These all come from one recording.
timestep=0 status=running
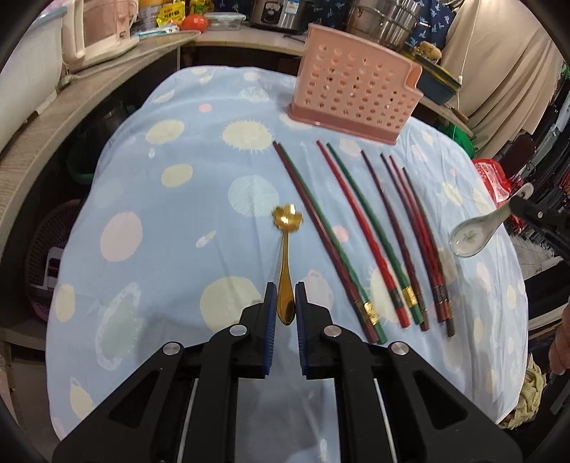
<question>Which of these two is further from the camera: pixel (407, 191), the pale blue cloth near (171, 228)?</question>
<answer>Probably pixel (407, 191).</answer>
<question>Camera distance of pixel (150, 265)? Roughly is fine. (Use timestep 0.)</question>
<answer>It's roughly 15 cm from the lens.</answer>
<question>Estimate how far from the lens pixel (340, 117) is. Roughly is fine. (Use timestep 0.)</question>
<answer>28 cm, roughly.</answer>
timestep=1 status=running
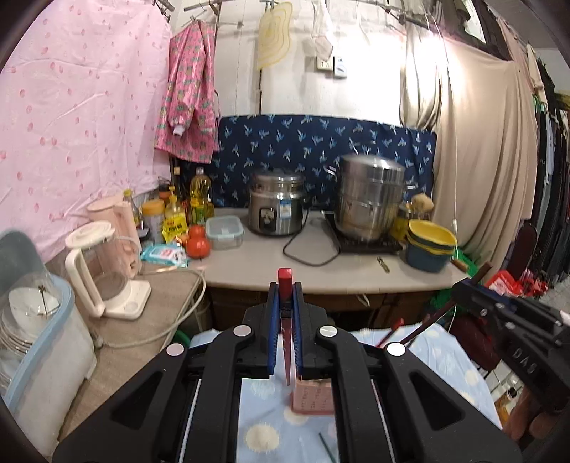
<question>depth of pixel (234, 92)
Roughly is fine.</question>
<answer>About 100 cm.</answer>
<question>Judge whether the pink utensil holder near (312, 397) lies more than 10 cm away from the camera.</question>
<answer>yes</answer>
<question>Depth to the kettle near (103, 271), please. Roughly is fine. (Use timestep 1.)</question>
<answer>Close to 44 cm.</answer>
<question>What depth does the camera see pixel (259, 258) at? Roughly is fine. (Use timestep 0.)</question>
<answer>Depth: 17 cm.</answer>
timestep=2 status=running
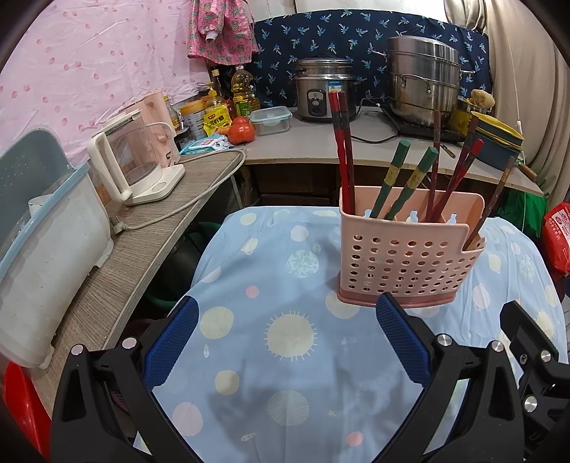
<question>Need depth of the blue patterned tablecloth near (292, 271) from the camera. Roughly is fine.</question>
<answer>That's 33 cm.</answer>
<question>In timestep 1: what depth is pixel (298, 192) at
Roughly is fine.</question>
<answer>Somewhere near 89 cm.</answer>
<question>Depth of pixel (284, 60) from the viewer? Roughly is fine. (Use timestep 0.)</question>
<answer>I'd say 52 cm.</answer>
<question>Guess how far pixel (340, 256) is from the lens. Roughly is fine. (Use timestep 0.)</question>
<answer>It's 19 cm away.</answer>
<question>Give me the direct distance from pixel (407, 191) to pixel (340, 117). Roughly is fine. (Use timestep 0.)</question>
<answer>roughly 14 cm</answer>
